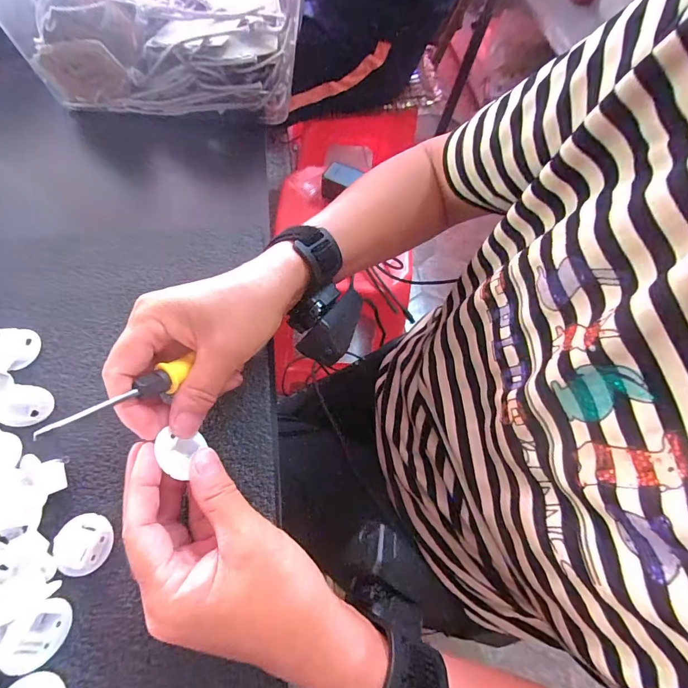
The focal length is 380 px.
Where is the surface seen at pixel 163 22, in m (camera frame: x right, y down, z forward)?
(-0.176, -0.312, 0.350)

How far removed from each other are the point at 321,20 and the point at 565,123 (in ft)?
2.416

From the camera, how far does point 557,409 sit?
24.2cm

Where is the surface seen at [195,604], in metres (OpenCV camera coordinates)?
(-0.069, 0.120, 0.172)

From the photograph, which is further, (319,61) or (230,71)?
(319,61)

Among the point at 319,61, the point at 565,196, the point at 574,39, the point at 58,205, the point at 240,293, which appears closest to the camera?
the point at 240,293

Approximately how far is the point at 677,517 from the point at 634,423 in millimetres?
44

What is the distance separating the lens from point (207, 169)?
18.26 inches

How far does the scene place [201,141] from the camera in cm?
42.9

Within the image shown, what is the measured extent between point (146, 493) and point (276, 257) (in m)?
0.156

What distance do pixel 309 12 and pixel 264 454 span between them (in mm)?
830

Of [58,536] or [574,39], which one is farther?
[574,39]

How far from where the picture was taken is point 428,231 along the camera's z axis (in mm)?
371

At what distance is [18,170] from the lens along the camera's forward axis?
38.2 centimetres

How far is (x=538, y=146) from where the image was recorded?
25.7 centimetres

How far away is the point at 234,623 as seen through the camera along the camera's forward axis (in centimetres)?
17.5

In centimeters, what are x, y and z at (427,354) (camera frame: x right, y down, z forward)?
(7.2, 0.9, 34.7)

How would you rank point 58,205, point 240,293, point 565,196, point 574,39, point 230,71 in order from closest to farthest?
1. point 240,293
2. point 565,196
3. point 230,71
4. point 58,205
5. point 574,39

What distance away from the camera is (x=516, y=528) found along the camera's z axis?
0.860 feet

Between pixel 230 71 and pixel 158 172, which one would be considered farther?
pixel 158 172

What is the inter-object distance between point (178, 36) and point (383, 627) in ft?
1.702

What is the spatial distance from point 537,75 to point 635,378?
203 millimetres

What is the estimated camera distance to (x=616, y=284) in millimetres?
220
